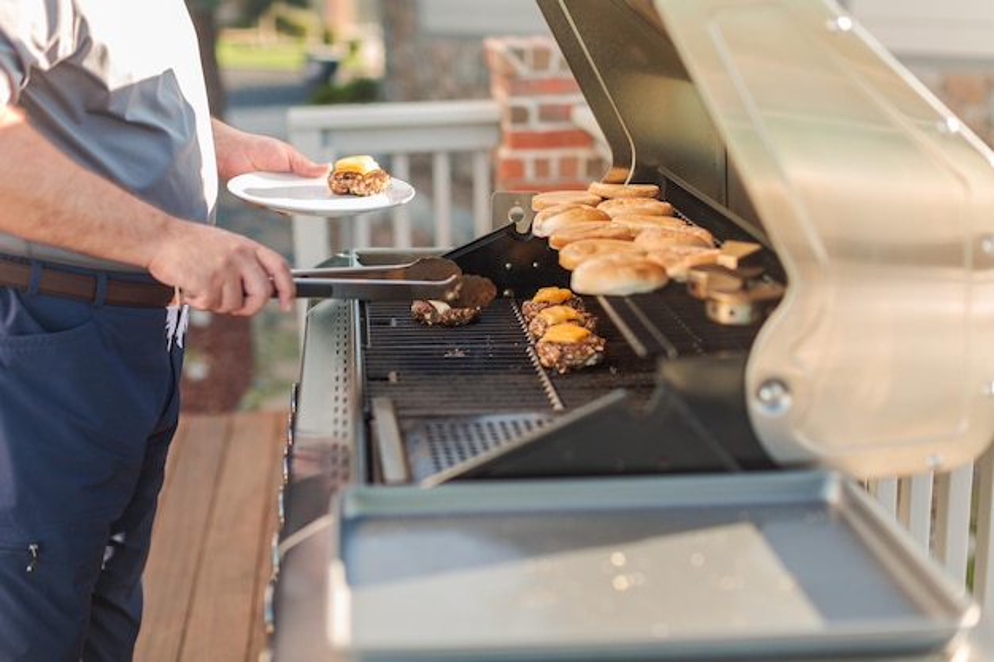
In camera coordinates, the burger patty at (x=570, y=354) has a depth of 2.3 meters.
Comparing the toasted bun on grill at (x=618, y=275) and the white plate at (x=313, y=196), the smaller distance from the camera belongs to the toasted bun on grill.
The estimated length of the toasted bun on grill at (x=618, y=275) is 0.1 meters.
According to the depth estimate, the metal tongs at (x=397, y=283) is 2.3 meters from the camera.
